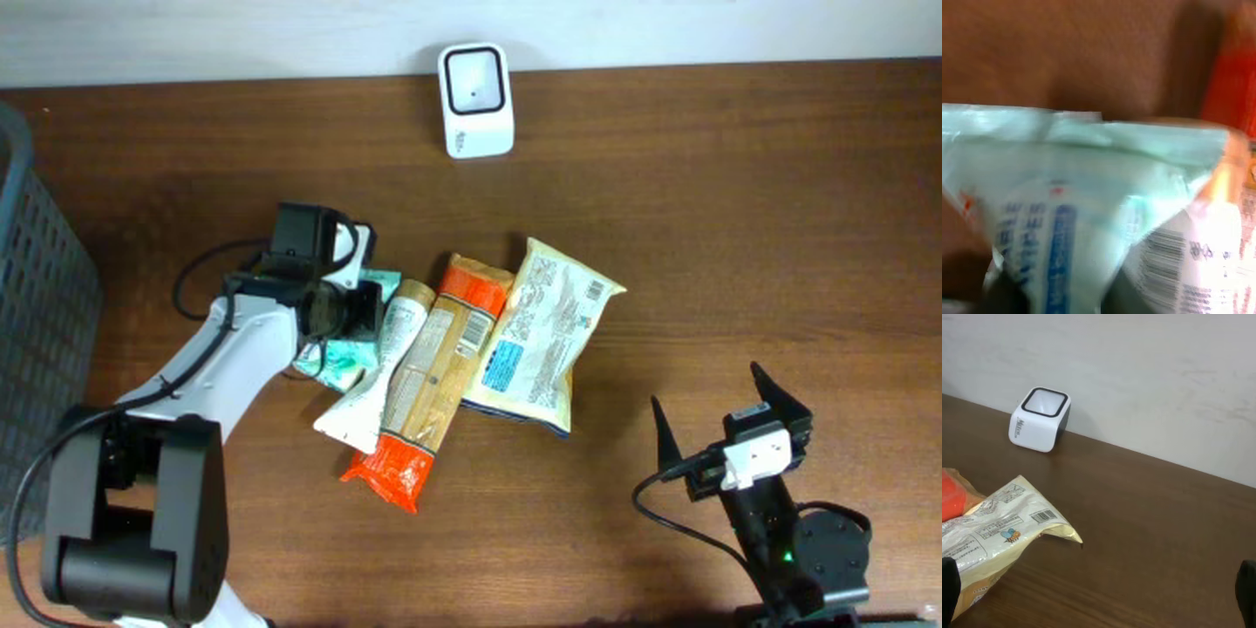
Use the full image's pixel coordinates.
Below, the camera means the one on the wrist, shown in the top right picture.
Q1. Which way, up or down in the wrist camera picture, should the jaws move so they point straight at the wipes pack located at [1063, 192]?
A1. up

